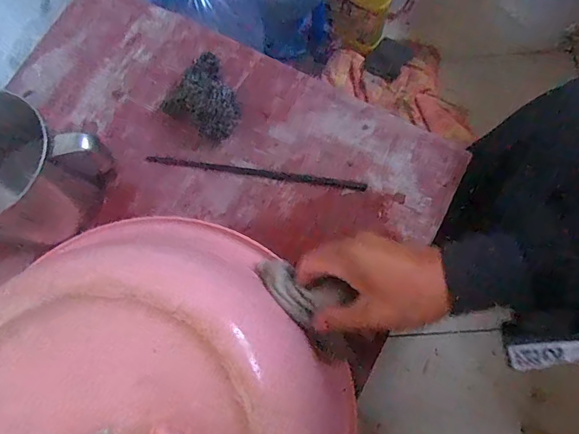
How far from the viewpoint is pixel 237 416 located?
28.0 cm

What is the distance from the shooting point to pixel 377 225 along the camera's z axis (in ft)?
1.452

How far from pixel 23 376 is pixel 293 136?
0.322 metres

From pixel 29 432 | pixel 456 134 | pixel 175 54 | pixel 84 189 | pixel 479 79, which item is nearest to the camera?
pixel 29 432

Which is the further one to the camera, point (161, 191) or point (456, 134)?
point (456, 134)

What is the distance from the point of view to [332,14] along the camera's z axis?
90.4cm

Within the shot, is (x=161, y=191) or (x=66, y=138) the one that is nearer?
(x=66, y=138)

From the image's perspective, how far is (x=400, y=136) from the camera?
1.519ft

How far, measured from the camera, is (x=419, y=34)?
0.988m

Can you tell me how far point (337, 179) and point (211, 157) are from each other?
137 millimetres

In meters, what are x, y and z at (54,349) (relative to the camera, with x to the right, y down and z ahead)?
(-0.163, 0.092, 0.297)

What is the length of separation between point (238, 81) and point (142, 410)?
0.341m

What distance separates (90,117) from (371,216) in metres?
0.330

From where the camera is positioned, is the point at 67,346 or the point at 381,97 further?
the point at 381,97

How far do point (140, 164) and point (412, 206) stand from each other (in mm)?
291

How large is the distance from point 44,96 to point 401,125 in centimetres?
40.7

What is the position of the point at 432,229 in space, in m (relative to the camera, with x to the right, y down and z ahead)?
(0.147, 0.013, 0.439)

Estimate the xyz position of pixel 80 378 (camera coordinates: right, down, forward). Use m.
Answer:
(-0.143, 0.111, 0.293)

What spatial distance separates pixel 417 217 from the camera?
0.442 metres

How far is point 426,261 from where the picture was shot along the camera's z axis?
32.8 cm

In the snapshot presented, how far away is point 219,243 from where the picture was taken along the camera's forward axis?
42.8 cm

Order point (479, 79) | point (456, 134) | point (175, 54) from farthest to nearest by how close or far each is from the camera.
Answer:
1. point (479, 79)
2. point (456, 134)
3. point (175, 54)

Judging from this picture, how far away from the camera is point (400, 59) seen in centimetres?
94.4
